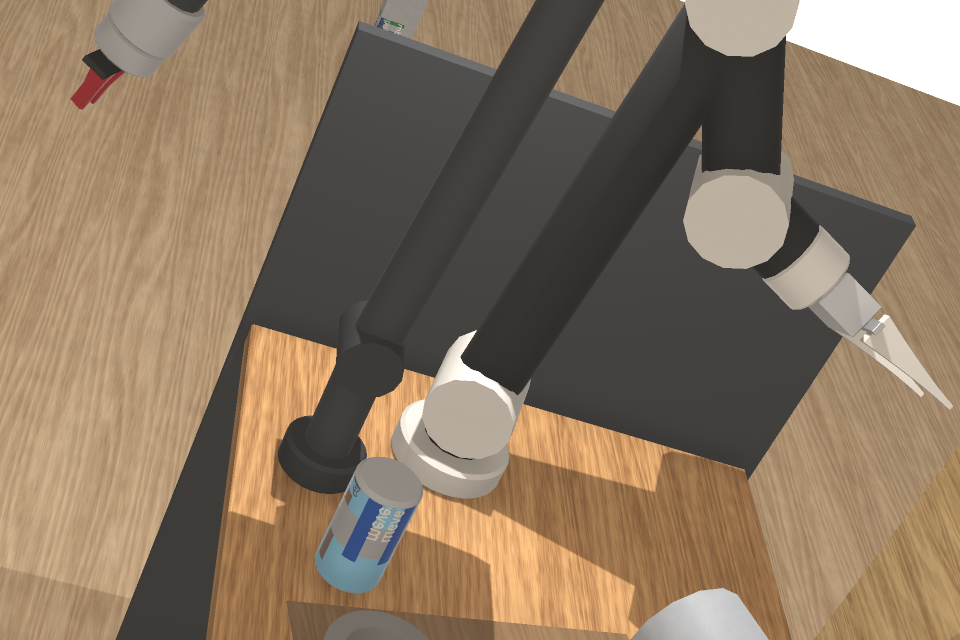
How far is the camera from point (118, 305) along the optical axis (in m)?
3.085

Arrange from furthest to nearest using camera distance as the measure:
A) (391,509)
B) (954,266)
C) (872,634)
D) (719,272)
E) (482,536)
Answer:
1. (954,266)
2. (872,634)
3. (719,272)
4. (482,536)
5. (391,509)

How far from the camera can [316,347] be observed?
1.757 m

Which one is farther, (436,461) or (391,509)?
(436,461)

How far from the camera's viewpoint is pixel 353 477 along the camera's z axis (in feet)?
4.683

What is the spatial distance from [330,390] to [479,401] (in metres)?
0.155

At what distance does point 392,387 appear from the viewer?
1.498 metres

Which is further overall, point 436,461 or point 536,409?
point 536,409

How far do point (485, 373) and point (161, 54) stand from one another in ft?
1.564

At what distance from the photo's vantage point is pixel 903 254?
4.784 m

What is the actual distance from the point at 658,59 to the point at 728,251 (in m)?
0.189

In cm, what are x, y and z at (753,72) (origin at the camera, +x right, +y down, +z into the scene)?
(24.0, -21.7, 137.6)

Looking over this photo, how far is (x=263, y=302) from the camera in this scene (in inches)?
68.07

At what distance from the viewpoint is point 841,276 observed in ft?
4.805

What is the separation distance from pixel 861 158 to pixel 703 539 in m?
3.752

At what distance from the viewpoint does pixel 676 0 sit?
5804mm

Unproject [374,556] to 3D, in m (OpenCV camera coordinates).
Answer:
(-0.097, 0.217, 1.443)
